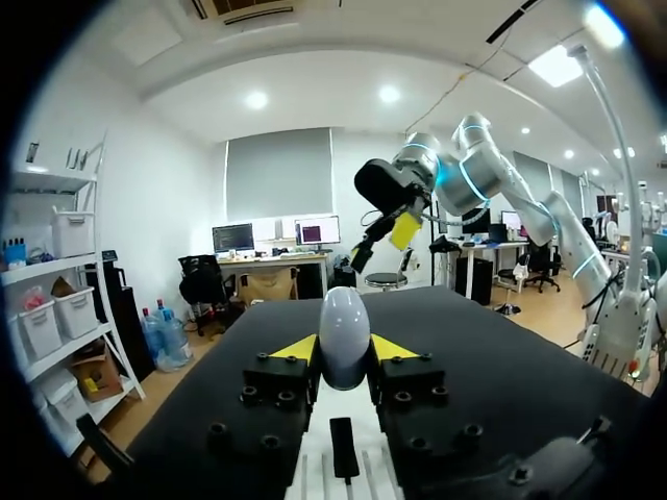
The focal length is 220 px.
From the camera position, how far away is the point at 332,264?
2883mm

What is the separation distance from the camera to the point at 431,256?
249.1 centimetres

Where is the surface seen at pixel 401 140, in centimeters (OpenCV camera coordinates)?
(86.7, -170.1, 287.6)

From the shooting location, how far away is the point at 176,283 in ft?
6.566

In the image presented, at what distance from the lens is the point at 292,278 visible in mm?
1808

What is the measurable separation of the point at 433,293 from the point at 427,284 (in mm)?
2552

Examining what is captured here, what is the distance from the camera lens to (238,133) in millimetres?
2546

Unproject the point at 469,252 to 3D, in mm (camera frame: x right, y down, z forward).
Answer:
(1462, -19, 2253)

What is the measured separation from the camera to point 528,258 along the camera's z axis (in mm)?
1713

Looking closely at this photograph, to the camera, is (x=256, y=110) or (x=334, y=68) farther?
(x=256, y=110)

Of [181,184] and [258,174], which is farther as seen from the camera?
[258,174]

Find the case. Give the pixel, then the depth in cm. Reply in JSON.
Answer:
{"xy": [344, 333], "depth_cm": 9.4}

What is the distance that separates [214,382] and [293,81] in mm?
2383

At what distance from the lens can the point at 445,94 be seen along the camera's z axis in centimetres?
179.9

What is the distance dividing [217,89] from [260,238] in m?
2.002

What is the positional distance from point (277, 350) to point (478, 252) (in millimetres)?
3357

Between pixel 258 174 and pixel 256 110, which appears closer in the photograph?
pixel 256 110

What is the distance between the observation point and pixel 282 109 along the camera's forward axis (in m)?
2.163
